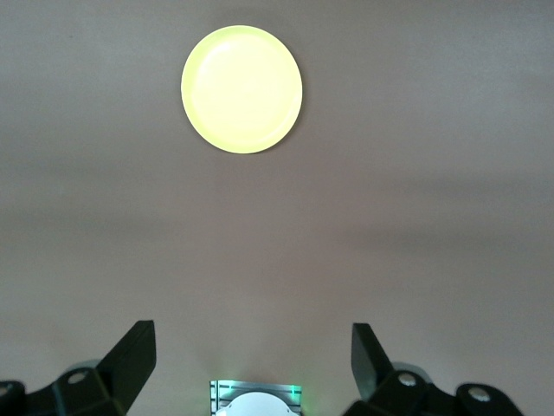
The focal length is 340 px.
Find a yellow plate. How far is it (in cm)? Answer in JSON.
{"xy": [241, 81], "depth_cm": 51.5}
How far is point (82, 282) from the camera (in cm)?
64.5
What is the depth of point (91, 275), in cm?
63.9
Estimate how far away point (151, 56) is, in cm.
51.3
